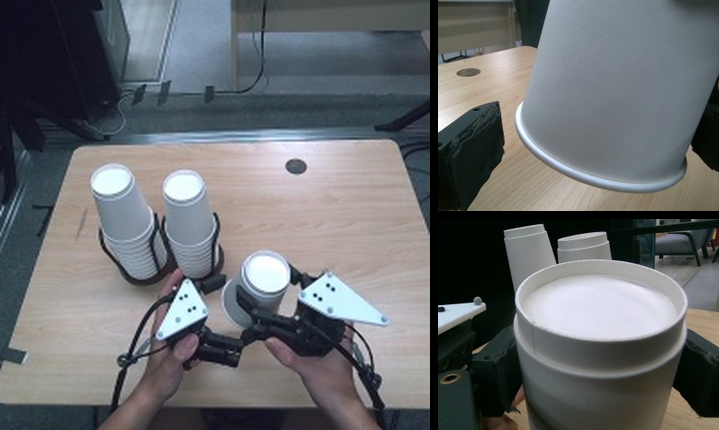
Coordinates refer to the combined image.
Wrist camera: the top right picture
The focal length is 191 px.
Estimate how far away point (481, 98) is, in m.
0.343
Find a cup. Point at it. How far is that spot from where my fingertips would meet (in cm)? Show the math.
Where the fingertips would meet: pixel (594, 108), depth ≈ 11.2 cm
Cup: pixel (619, 88), depth ≈ 6.1 cm
Ahead = object depth - fingertip depth = 6.1 - 11.2 = -5.1 cm
Right of the fingertips ≈ 0.3 cm
Down from the fingertips ≈ -0.7 cm
Straight-line distance = √(ahead² + right² + down²) = √((-5.1)² + 0.3² + (-0.7)²) = 5.2 cm
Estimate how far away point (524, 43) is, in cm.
153.3
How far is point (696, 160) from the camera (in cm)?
26.0
